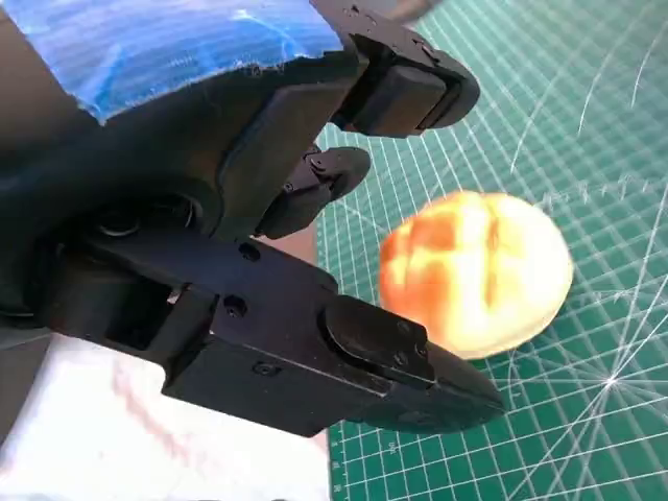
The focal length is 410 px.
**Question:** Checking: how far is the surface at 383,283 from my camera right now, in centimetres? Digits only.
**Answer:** 16.9

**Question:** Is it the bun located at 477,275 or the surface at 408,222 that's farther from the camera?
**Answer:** surface at 408,222

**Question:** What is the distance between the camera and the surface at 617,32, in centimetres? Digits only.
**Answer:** 21.6

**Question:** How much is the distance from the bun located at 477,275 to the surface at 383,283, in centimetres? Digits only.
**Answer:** 3.8

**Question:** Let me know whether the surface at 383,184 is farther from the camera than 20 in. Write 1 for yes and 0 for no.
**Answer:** 0

